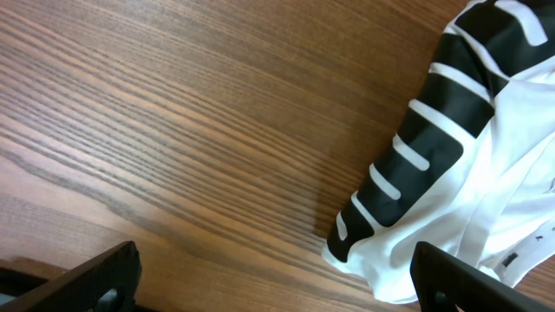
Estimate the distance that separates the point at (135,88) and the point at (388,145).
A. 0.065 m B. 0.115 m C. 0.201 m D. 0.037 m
C. 0.201 m

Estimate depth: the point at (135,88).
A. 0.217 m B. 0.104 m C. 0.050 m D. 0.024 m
A. 0.217 m

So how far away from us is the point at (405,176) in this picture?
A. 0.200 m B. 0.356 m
A. 0.200 m

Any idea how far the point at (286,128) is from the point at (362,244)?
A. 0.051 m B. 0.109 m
B. 0.109 m

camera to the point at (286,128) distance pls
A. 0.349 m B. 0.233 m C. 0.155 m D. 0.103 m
B. 0.233 m

